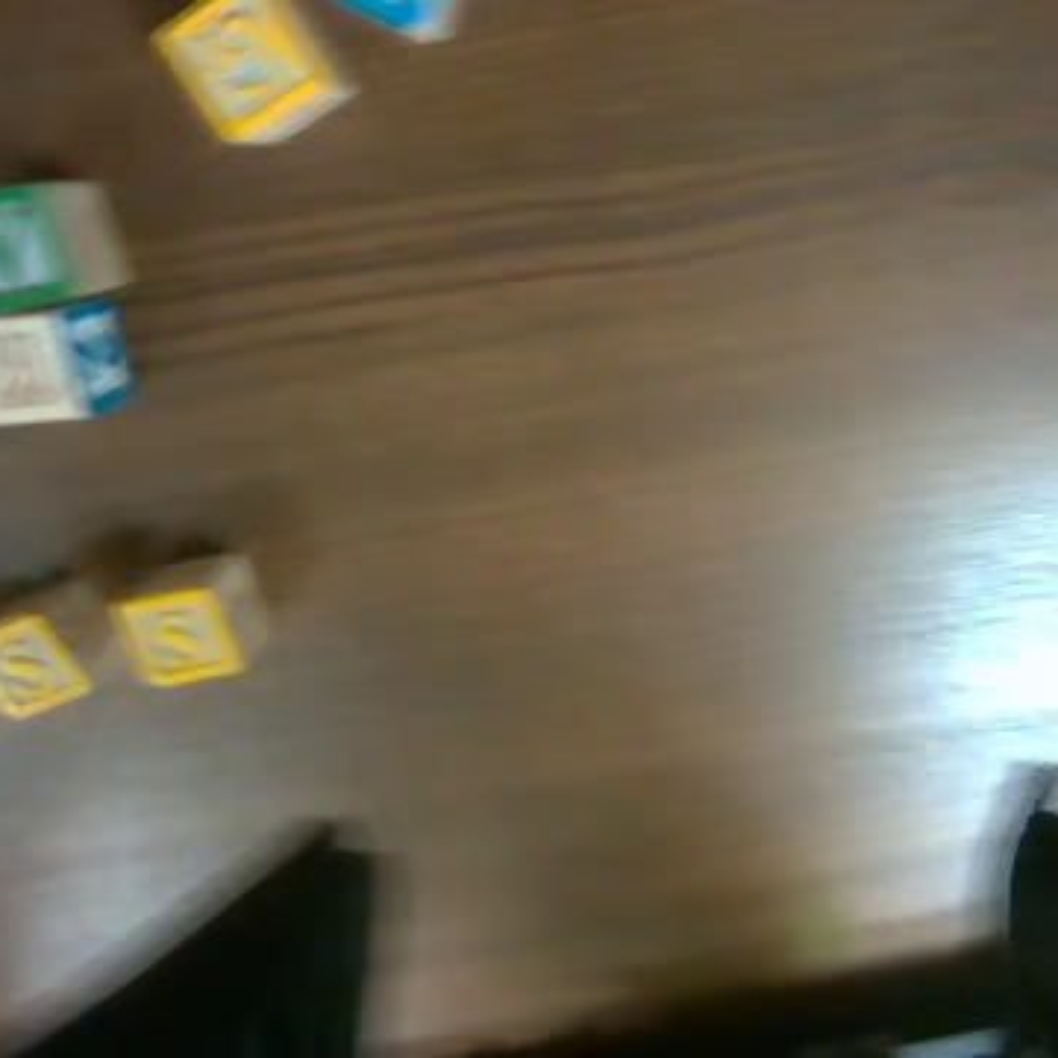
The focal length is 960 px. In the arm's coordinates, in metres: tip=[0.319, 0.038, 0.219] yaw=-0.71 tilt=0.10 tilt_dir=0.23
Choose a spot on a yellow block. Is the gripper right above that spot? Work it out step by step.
Yellow block: at (177, 633)
Going straight down, the gripper lands at: (598, 389)
Offset right in the picture ~ -0.134 m
Offset up in the picture ~ -0.069 m
Picture right, in the arm's axes = (cos(yaw), sin(yaw)) = (cos(-0.71), sin(-0.71)) = (0.758, -0.652)
Picture up, in the arm's axes = (-sin(yaw), cos(yaw)) = (0.652, 0.758)
Move = offset right * picture right + offset up * picture up = -0.134 * (0.758, -0.652) + (-0.069) * (0.652, 0.758) = (-0.147, 0.035) m
New position = tip + move = (0.319, 0.038) + (-0.147, 0.035) = (0.172, 0.073) m
Length of the move = sqrt((-0.147)**2 + 0.035**2) = 0.151 m
Lined up (within 0.02 m)? 0.151 >= 0.02, so no
